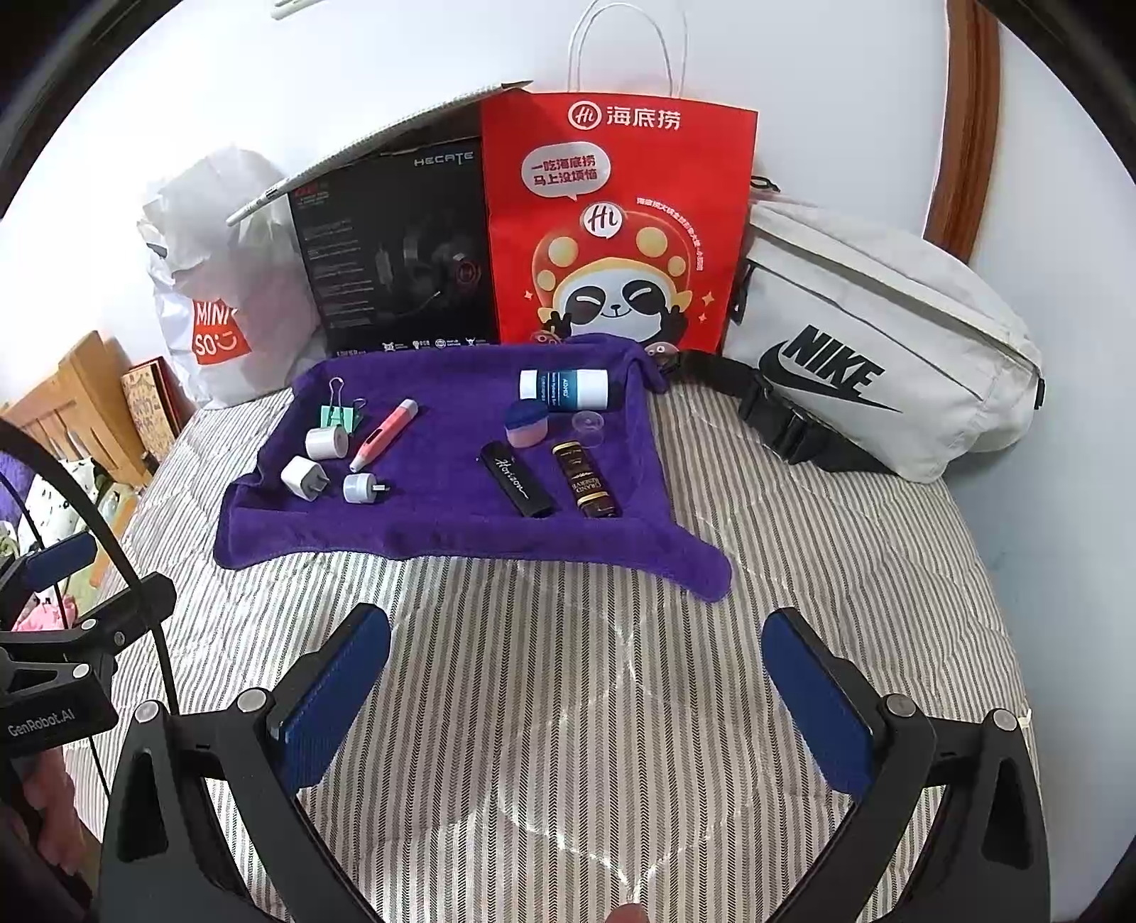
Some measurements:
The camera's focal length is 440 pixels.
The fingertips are 13.1 centimeters off the bed.
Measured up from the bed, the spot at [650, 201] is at 17.6 centimeters.
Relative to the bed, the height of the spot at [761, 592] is 0.0 centimeters.
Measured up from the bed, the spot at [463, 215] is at 16.2 centimeters.
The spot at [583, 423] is 2.2 centimeters above the bed.
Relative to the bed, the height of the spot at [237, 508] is 3.9 centimeters.
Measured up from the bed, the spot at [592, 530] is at 3.4 centimeters.
